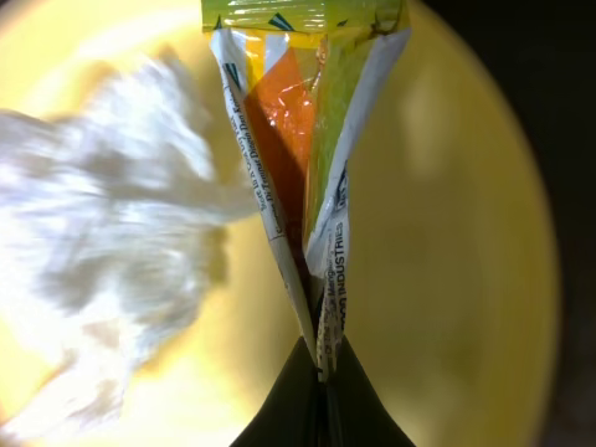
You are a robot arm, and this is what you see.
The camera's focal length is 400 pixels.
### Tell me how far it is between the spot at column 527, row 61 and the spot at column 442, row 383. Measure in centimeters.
9.4 centimetres

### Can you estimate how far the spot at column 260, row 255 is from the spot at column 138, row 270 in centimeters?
3.5 centimetres

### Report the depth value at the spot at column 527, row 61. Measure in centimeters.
11.2 centimetres

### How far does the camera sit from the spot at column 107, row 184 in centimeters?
11.8 centimetres

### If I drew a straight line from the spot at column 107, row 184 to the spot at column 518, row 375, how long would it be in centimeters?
12.6 centimetres

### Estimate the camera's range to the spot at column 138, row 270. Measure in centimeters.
11.6 centimetres

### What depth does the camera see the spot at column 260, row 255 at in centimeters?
11.5 centimetres

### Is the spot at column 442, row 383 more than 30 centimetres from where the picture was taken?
No

